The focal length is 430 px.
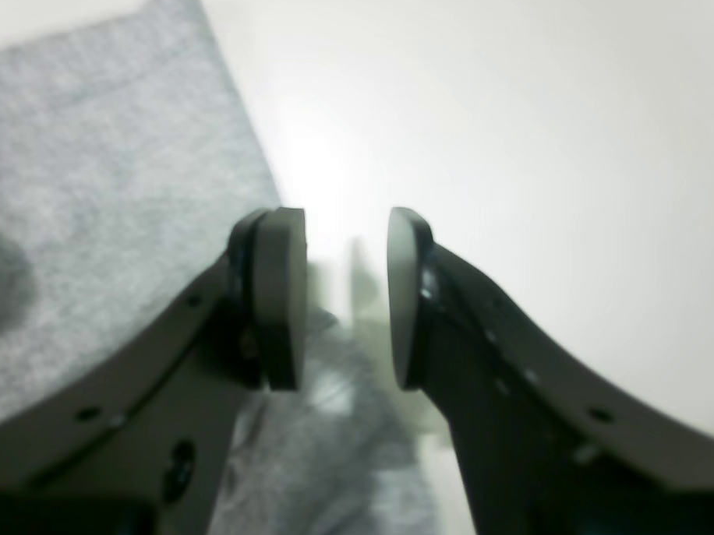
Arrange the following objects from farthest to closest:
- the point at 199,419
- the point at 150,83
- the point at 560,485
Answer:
the point at 150,83 → the point at 199,419 → the point at 560,485

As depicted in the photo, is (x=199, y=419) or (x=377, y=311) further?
(x=377, y=311)

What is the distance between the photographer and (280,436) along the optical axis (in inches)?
6.91

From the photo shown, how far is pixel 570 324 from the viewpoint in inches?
7.64

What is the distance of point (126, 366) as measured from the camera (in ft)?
0.220

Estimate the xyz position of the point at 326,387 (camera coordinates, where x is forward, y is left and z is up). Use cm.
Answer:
(17.7, 1.2, -4.9)

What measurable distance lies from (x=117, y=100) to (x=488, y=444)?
0.167 metres

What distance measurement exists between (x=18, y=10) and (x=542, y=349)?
190 mm

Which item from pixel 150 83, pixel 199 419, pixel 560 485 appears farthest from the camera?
pixel 150 83

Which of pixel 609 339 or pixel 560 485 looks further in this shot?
pixel 609 339

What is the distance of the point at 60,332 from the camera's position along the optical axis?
6.40 inches

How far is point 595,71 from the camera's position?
0.610 ft

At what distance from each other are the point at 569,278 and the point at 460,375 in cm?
13.7

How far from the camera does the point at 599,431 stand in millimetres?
51

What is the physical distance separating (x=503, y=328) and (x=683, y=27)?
0.214 m

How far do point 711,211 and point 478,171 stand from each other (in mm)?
126

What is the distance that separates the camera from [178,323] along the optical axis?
78 mm

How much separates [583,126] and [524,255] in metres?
0.063

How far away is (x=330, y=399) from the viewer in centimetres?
17.7

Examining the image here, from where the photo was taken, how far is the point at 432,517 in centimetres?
19.1

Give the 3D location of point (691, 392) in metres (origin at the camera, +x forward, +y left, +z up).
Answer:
(0.209, -0.168, -0.063)

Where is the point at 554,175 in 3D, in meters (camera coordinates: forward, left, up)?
(0.187, -0.088, 0.041)

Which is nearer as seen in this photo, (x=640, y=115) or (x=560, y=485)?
(x=560, y=485)
